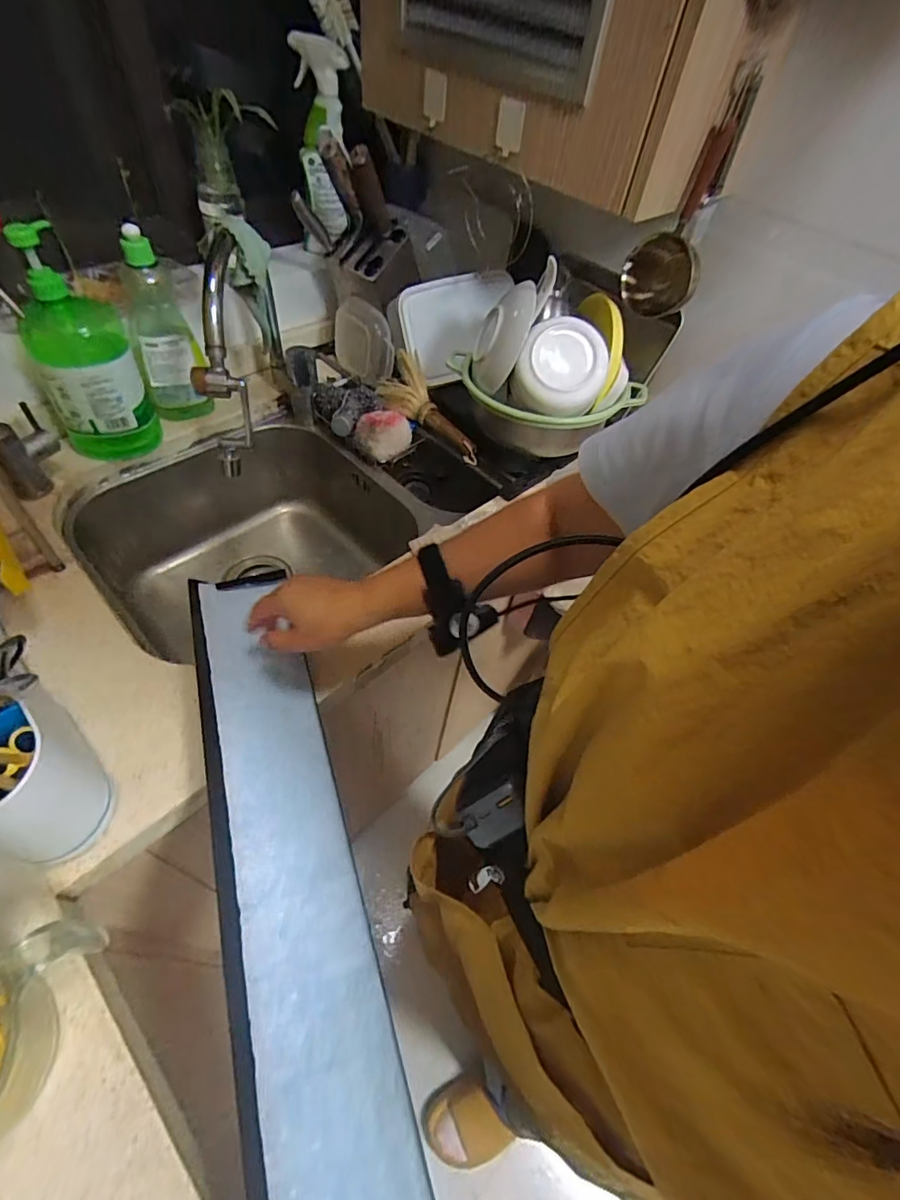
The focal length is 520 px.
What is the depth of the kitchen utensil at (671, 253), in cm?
63.9
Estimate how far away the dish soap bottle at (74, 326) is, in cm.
66.2
